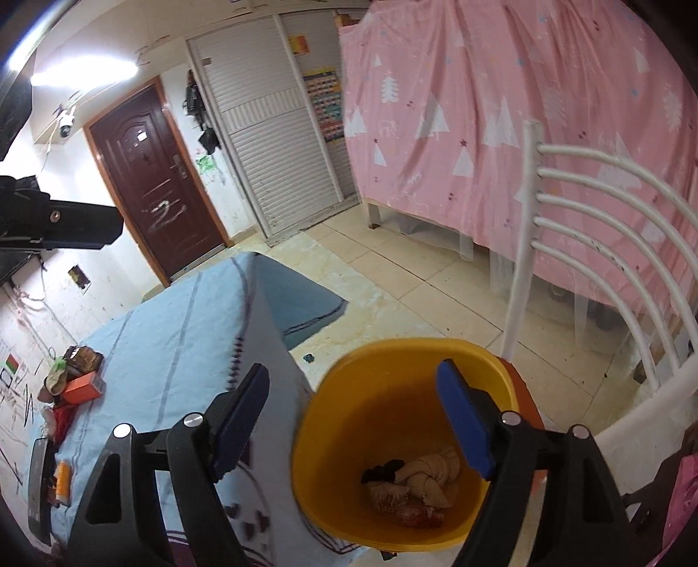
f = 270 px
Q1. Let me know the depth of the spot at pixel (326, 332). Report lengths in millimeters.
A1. 1290 mm

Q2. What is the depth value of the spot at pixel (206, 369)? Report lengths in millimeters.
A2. 207 mm

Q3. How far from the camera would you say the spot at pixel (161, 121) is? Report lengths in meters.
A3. 1.634 m

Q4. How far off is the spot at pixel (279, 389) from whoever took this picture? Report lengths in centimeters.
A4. 22.5 cm

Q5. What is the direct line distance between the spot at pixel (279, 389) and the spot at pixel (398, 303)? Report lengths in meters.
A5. 1.123 m

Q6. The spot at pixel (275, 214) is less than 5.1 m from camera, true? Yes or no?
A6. yes

